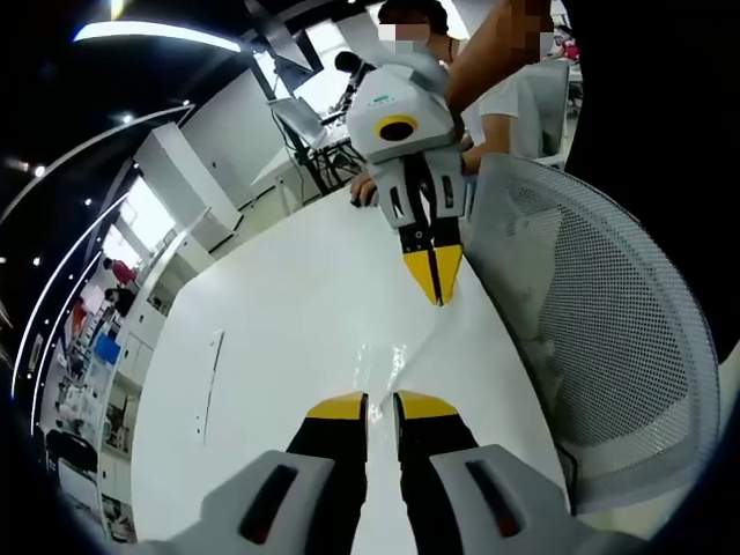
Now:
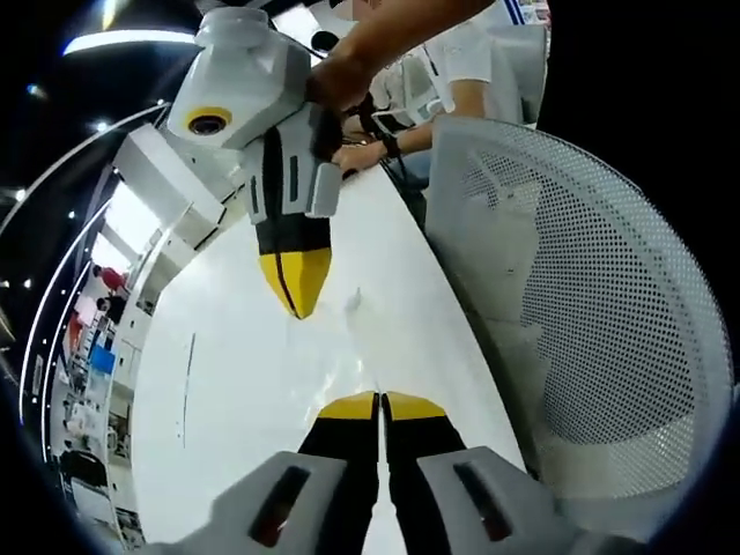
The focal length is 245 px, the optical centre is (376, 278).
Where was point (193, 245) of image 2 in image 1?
[208, 249]
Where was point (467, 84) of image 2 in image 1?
[497, 119]
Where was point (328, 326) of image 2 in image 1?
[373, 331]
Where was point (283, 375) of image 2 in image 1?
[325, 374]
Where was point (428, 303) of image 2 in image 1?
[466, 313]
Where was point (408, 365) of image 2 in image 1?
[449, 365]
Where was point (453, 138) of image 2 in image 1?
[495, 174]
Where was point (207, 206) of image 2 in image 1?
[225, 212]
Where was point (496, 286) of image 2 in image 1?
[524, 300]
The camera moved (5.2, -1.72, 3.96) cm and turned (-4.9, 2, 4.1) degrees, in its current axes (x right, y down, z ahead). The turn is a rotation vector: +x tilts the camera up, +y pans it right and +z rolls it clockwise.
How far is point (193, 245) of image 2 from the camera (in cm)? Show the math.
Same point in image 1: (208, 249)
Lens distortion: too large to triangulate
Estimated depth: about 337.4 cm
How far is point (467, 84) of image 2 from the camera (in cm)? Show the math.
Same point in image 1: (497, 119)
Lens distortion: too large to triangulate
Estimated depth: about 44.4 cm
